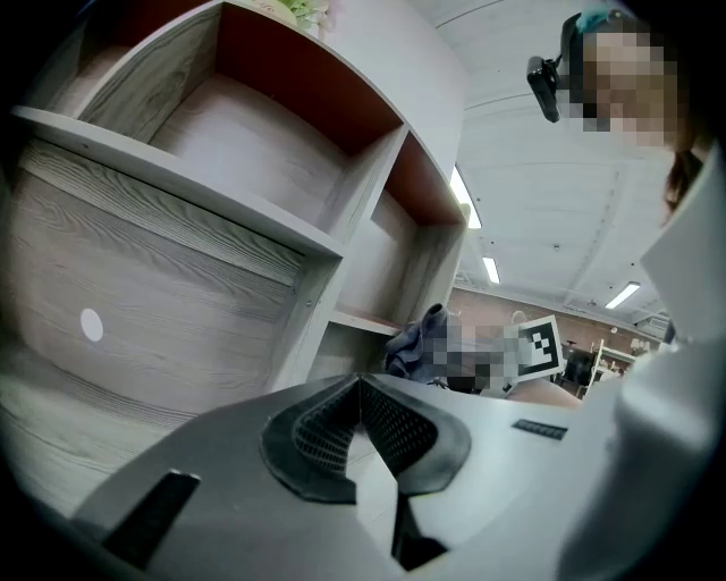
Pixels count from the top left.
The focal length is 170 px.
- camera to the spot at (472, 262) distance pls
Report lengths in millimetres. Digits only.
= 3415
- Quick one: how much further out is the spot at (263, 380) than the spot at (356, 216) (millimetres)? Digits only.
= 58
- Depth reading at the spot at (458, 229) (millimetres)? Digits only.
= 345
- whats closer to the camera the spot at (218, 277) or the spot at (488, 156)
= spot at (218, 277)
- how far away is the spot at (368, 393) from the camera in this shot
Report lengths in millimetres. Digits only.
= 94
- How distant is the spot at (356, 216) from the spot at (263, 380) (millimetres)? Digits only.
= 279
